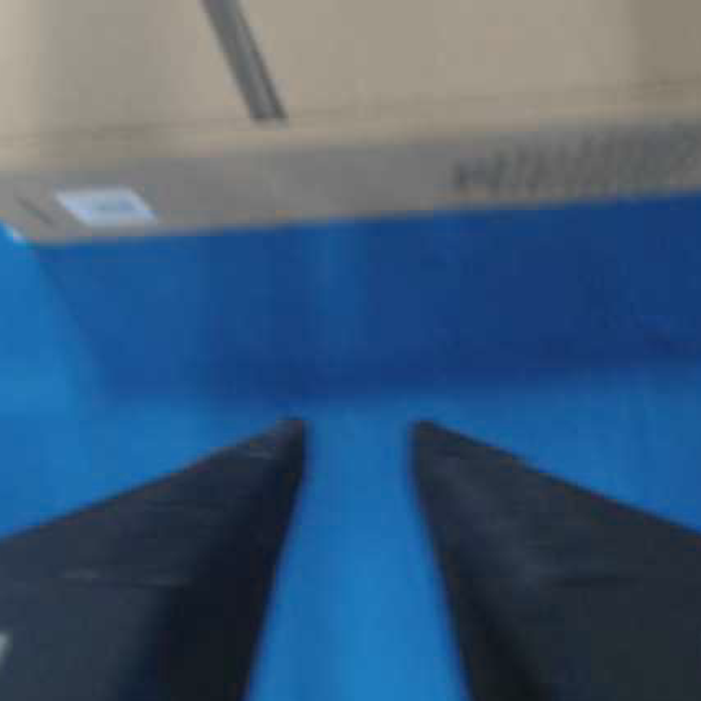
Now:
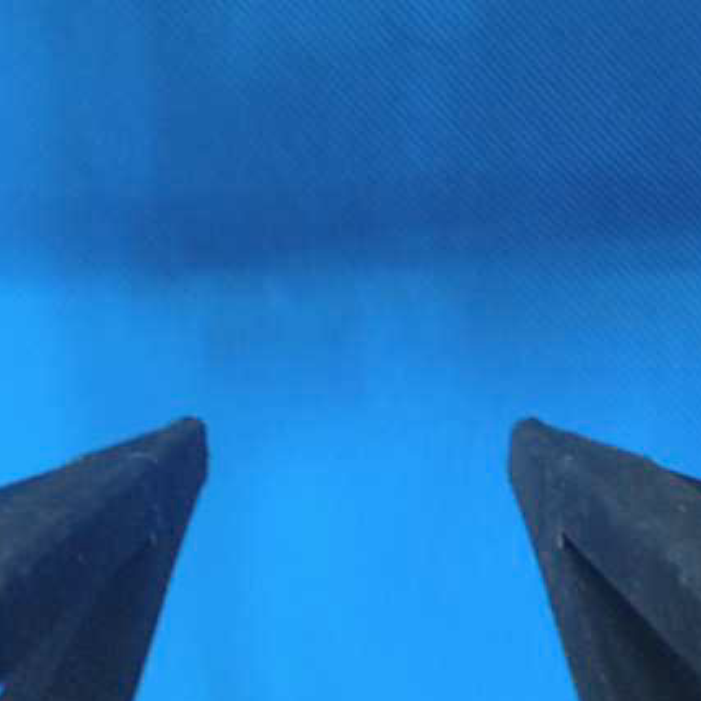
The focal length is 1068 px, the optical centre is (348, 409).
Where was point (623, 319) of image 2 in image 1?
[580, 426]
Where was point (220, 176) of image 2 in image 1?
[313, 340]
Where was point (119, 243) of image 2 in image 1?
[246, 383]
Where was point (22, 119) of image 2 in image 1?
[189, 308]
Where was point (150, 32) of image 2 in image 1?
[271, 255]
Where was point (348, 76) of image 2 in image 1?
[393, 277]
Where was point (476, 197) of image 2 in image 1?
[478, 349]
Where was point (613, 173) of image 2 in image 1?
[565, 332]
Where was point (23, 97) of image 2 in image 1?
[191, 295]
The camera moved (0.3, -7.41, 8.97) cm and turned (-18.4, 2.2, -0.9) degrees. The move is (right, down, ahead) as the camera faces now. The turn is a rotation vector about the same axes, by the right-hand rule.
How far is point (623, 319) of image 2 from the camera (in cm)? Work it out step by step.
In image 1: (580, 426)
Lens distortion: small
With the camera's turn undone = (580, 426) rotated by (18.4, -2.2, 0.9) degrees = (549, 77)
Parallax in y = 77 - 319 = -242 px
Pixels from centre = 77 - 409 = -332 px
Depth = (focal length * move down - pixels from centre * move ahead) / parallax = (1068 * (-7.41) - (-332) * 8.97) / (-242) = (-7913.88 - (-2978.04)) / (-242) = -4935.84 / (-242) = 20.4 cm
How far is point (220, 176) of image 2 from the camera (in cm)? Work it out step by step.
In image 1: (313, 340)
Lens distortion: small
With the camera's turn undone = (313, 340) rotated by (18.4, -2.2, 0.9) degrees = (271, -26)
Parallax in y = -26 - 176 = -202 px
Pixels from centre = -26 - 409 = -435 px
Depth = (focal length * move down - pixels from centre * move ahead) / parallax = (1068 * (-7.41) - (-435) * 8.97) / (-202) = (-7913.88 - (-3901.95)) / (-202) = -4011.93 / (-202) = 19.9 cm
